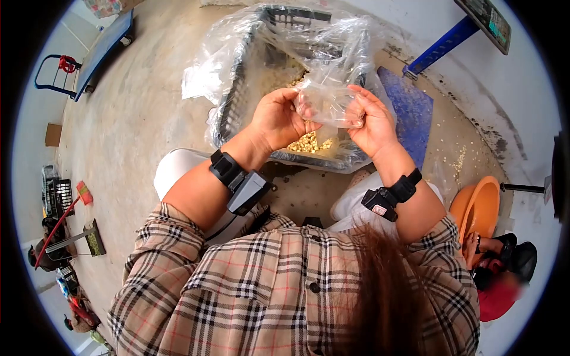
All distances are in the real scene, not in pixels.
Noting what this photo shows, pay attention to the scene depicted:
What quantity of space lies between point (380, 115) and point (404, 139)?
46.2 cm

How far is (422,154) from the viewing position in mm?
592

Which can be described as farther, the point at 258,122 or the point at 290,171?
the point at 290,171

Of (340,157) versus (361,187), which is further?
(361,187)

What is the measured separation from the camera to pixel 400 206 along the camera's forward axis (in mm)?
254

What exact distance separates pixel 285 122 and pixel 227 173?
11.9 centimetres

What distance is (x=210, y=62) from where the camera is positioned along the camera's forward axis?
0.49m

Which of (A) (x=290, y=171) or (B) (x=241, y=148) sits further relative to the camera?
(A) (x=290, y=171)

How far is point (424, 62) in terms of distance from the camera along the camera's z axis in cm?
47.3

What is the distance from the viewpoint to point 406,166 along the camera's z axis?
242 millimetres

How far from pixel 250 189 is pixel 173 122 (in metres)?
0.70

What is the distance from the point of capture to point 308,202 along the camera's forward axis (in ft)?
2.29

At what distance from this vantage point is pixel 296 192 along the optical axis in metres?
0.70

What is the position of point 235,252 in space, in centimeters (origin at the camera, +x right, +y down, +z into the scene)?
(-5.7, 8.0, 17.6)

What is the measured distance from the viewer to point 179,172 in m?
0.27

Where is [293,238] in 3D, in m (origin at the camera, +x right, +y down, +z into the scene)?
(0.006, 0.074, 0.211)

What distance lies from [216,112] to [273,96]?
0.23m

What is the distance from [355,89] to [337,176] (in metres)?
0.46

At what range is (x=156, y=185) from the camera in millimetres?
296

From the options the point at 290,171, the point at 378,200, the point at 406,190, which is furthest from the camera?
the point at 290,171

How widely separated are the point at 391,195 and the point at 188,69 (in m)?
0.93

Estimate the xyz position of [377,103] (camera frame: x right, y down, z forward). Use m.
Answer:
(0.147, -0.121, 0.256)

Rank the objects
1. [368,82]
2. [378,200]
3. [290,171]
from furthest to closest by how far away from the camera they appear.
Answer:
[290,171] > [368,82] > [378,200]
